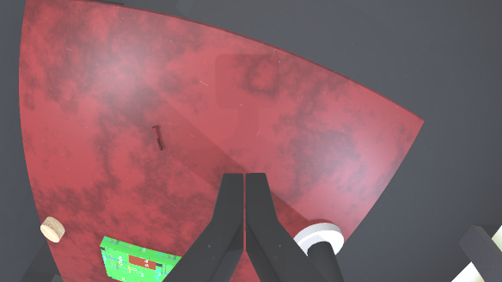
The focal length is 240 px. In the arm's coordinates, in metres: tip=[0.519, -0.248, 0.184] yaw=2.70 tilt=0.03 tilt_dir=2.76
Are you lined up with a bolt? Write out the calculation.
Bolt: pixel (155, 129)
Going straight down, the gripper lands at: (239, 89)
Offset right in the image ≈ -0.101 m
Offset up in the image ≈ -0.041 m
Image right, in the arm's axes = (cos(yaw), sin(yaw)) = (cos(2.70), sin(2.70)) = (-0.904, 0.427)
Image up, in the arm's axes = (-sin(yaw), cos(yaw)) = (-0.427, -0.904)
Move = offset right × image right + offset up × image up = -0.101 × (-0.904, 0.427) + (-0.041) × (-0.427, -0.904) = (0.109, -0.006) m
Target = tip + move = (0.519, -0.248) + (0.109, -0.006) = (0.628, -0.254) m
Distance to move = √(0.109² + (-0.006)²) = 0.109 m
Lined up (within 0.02 m)? 0.109 ≥ 0.02, so no
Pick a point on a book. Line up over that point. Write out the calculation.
Book: pixel (136, 263)
Going straight down, the gripper lands at: (239, 89)
Offset right in the image ≈ -0.193 m
Offset up in the image ≈ -0.294 m
Image right, in the arm's axes = (cos(yaw), sin(yaw)) = (cos(2.70), sin(2.70)) = (-0.904, 0.427)
Image up, in the arm's axes = (-sin(yaw), cos(yaw)) = (-0.427, -0.904)
Move = offset right × image right + offset up × image up = -0.193 × (-0.904, 0.427) + (-0.294) × (-0.427, -0.904) = (0.300, 0.183) m
Target = tip + move = (0.519, -0.248) + (0.300, 0.183) = (0.819, -0.065) m
Distance to move = √(0.300² + 0.183²) = 0.351 m
Lined up already (within 0.02 m)? 0.351 ≥ 0.02, so no
